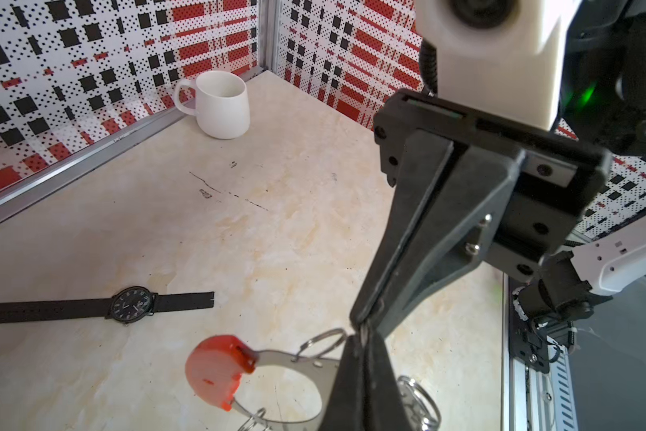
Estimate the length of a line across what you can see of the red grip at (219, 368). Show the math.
True size ≈ 2.9 cm
Edge pixels: (191, 351), (240, 381)
Size in pixels = √((240 - 191)² + (381 - 351)²) = 57 px
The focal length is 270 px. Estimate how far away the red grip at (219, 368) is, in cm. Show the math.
Depth = focal length × true size / size in pixels = 270 × 2.9 / 57 = 13.7 cm
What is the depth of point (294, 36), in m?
0.703
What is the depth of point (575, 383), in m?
0.461
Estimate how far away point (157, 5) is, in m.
0.451
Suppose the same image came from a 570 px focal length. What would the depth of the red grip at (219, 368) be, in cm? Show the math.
Depth = focal length × true size / size in pixels = 570 × 2.9 / 57 = 29.0 cm
